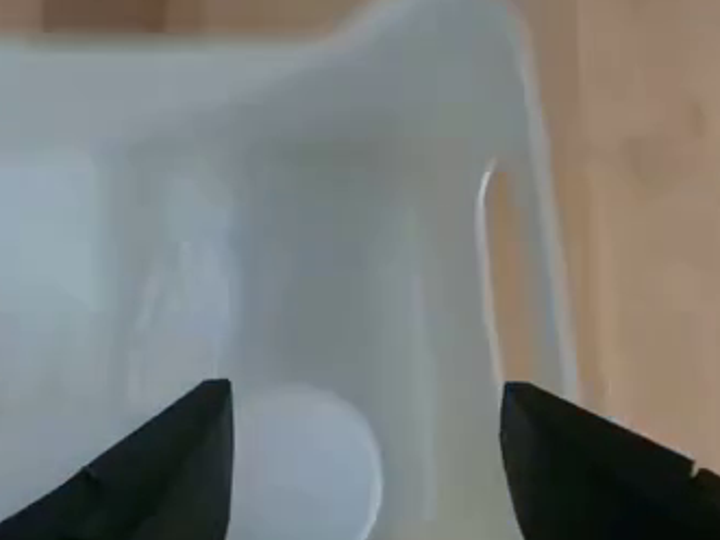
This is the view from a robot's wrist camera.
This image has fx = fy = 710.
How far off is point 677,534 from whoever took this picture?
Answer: 6.5 centimeters
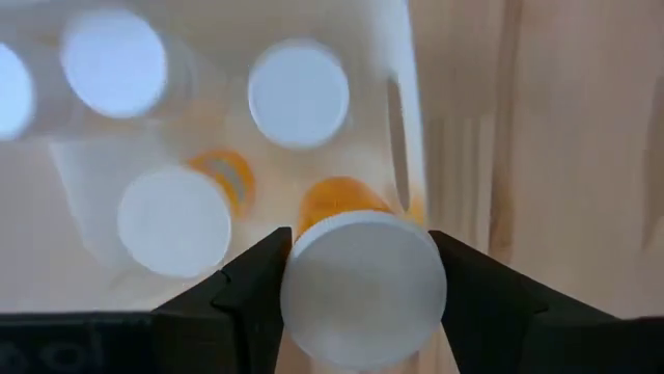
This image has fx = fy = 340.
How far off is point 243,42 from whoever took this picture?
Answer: 18.2 centimeters
